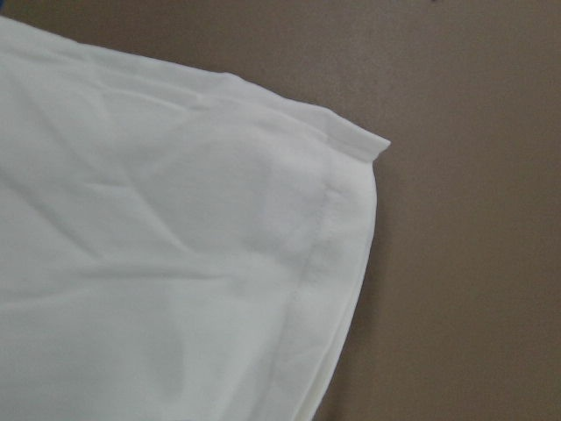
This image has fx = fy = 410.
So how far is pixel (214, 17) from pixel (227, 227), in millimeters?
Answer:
About 94 millimeters
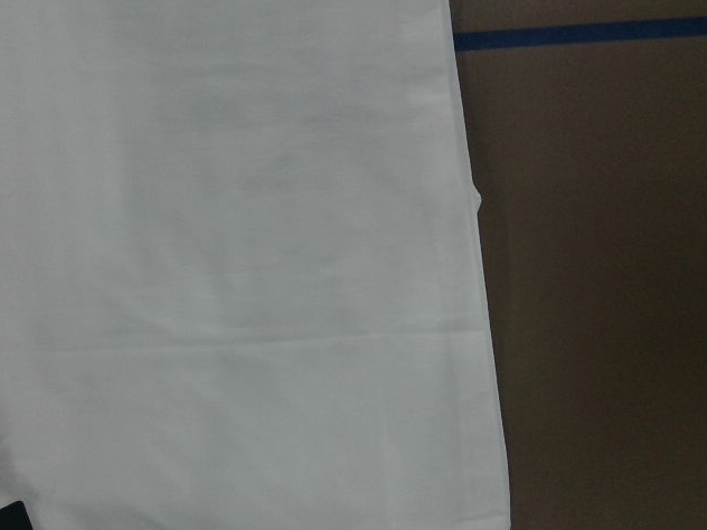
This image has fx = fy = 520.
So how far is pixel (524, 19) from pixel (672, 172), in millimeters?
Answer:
About 117 millimeters
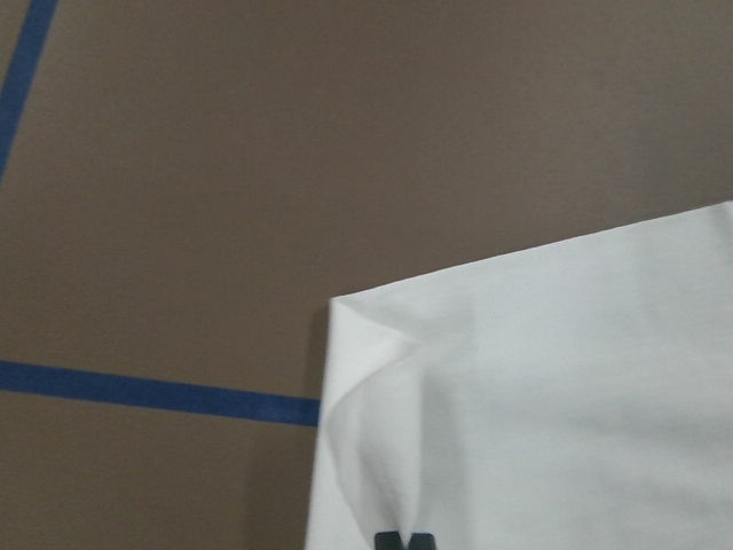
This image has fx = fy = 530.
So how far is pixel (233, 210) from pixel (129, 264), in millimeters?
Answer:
About 43 millimeters
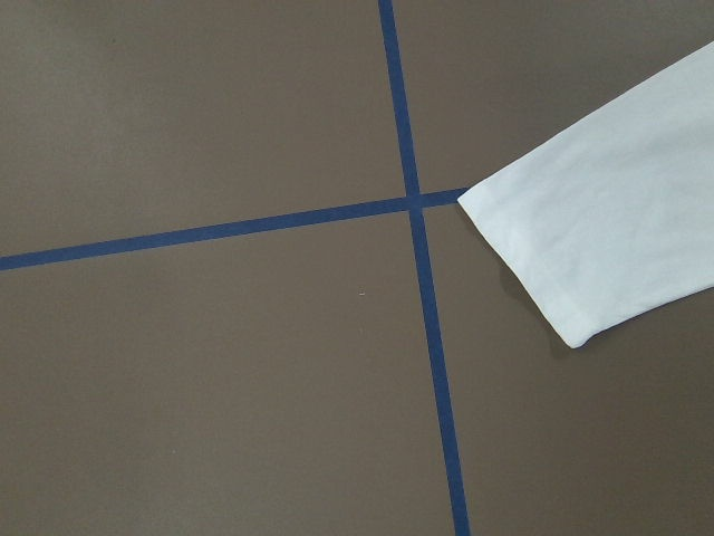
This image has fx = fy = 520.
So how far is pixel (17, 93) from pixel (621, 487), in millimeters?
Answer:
About 520 millimeters
